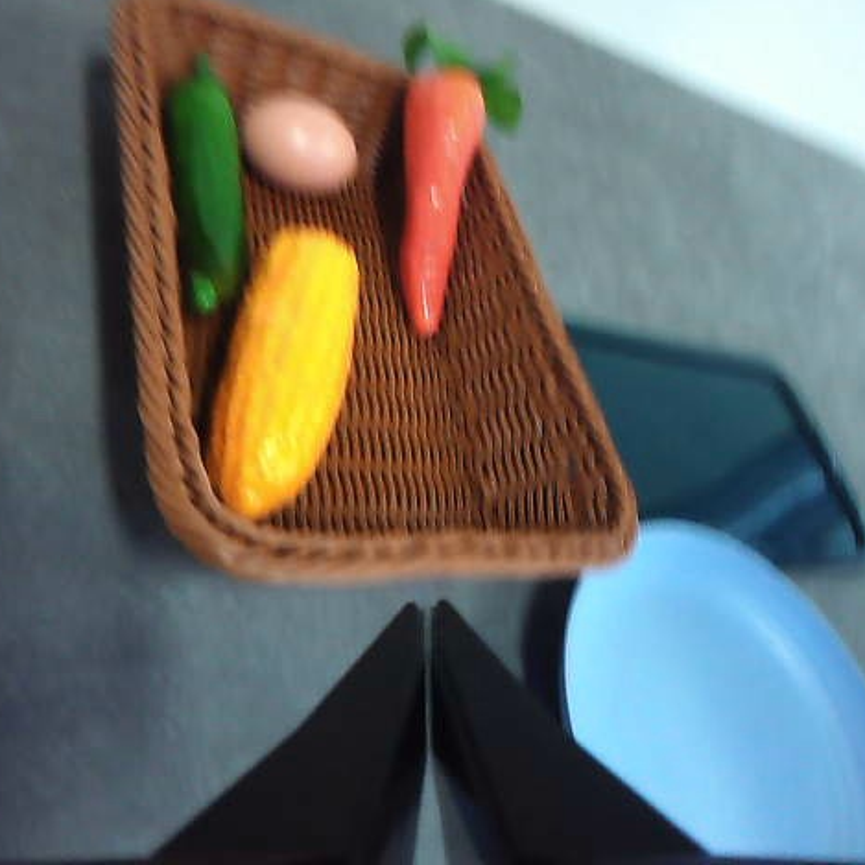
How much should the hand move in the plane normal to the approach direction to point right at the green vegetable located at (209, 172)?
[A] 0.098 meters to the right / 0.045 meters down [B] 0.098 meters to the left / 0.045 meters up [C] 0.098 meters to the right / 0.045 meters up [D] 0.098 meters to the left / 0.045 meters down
[B] 0.098 meters to the left / 0.045 meters up
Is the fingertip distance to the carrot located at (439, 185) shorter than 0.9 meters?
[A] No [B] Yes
[B] Yes
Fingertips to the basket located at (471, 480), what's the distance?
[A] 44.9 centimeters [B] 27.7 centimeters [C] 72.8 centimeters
[B] 27.7 centimeters
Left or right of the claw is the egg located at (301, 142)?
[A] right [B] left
[B] left
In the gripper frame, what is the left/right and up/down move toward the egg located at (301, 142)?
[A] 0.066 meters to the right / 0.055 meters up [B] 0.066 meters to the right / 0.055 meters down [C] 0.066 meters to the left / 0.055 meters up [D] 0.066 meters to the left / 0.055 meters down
[C] 0.066 meters to the left / 0.055 meters up
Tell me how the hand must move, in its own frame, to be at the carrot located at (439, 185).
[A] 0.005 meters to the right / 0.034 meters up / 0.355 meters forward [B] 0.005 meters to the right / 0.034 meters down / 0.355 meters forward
[A] 0.005 meters to the right / 0.034 meters up / 0.355 meters forward
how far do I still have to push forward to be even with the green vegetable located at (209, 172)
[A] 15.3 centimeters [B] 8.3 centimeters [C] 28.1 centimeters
[C] 28.1 centimeters
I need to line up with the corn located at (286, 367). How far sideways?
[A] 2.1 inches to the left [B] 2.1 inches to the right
[A] 2.1 inches to the left
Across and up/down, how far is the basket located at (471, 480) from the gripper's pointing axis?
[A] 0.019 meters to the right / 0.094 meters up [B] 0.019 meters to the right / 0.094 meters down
[B] 0.019 meters to the right / 0.094 meters down
